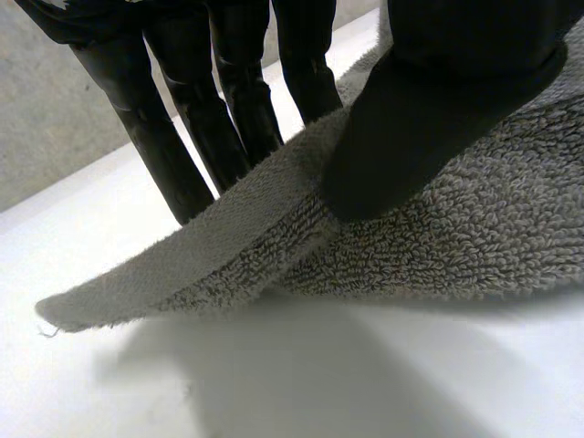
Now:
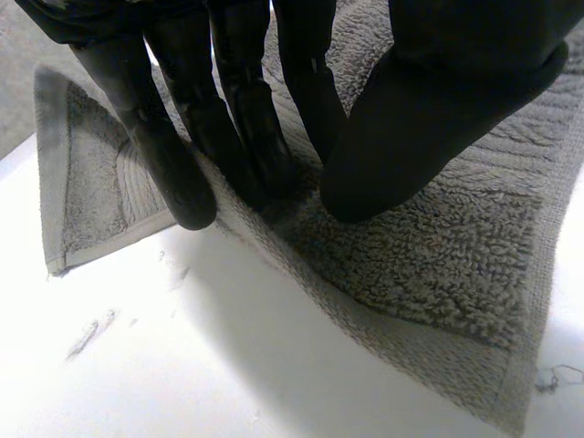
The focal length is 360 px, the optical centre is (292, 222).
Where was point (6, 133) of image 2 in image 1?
[78, 153]
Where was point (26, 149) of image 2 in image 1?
[90, 172]
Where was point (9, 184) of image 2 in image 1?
[64, 207]
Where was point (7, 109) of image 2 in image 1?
[84, 132]
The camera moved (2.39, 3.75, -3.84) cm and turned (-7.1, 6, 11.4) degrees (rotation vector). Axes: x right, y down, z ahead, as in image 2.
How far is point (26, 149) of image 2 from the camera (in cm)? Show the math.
Same point in image 1: (90, 172)
Lens distortion: small
Without the rotation = (90, 172) rotated by (7.1, -6, -11.4) degrees = (21, 170)
Disparity in y = 170 - 149 = 21 px
Pixels from centre = 170 - 222 = -52 px
Depth = (focal length · move down - pixels from centre · move ahead) / disparity = (360 · 3.75 - (-52) · (-3.84)) / 21 = (1350 - 199.68) / 21 = 1150.32 / 21 = 54.8 cm
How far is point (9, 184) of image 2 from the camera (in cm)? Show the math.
Same point in image 1: (64, 207)
Lens distortion: small
Without the rotation = (64, 207) rotated by (7.1, -6, -11.4) degrees = (3, 213)
Disparity in y = 213 - 184 = 29 px
Pixels from centre = 213 - 222 = -9 px
Depth = (focal length · move down - pixels from centre · move ahead) / disparity = (360 · 3.75 - (-9) · (-3.84)) / 29 = (1350 - 34.56) / 29 = 1315.44 / 29 = 45.4 cm
